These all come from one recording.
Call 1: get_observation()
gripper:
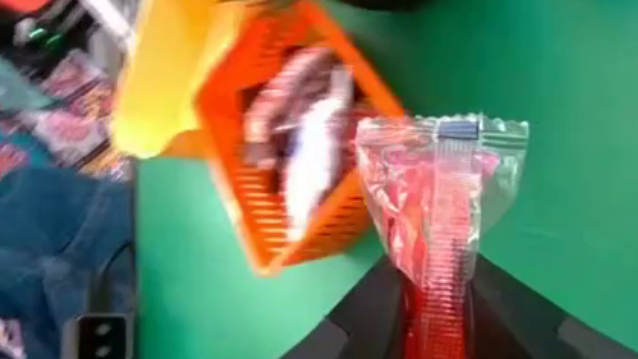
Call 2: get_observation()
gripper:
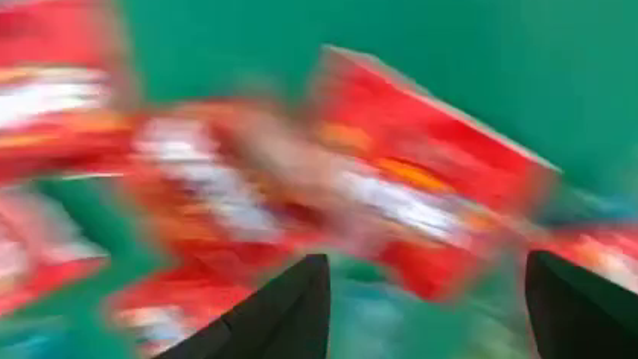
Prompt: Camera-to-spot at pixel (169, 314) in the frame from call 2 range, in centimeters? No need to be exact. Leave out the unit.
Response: 22

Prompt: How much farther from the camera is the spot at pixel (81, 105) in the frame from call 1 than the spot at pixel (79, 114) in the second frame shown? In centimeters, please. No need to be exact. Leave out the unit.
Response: 225

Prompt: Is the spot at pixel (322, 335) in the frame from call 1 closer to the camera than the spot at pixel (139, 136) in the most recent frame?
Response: Yes

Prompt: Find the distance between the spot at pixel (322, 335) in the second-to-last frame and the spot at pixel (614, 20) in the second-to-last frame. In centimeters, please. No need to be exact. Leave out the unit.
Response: 22

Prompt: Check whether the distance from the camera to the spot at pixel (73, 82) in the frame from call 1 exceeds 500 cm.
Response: No

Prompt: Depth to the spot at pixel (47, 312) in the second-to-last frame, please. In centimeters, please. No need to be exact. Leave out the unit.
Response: 61

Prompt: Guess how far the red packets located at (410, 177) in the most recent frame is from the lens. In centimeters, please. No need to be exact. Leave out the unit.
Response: 18

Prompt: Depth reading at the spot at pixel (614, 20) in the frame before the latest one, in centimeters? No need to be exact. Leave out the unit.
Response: 21

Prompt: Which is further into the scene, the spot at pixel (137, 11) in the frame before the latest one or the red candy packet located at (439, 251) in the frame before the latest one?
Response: spot at pixel (137, 11) in the frame before the latest one

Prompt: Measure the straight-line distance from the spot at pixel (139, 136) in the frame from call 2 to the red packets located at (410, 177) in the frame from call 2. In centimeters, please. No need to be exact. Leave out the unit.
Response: 10

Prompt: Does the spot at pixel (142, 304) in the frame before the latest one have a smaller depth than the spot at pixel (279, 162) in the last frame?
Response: No

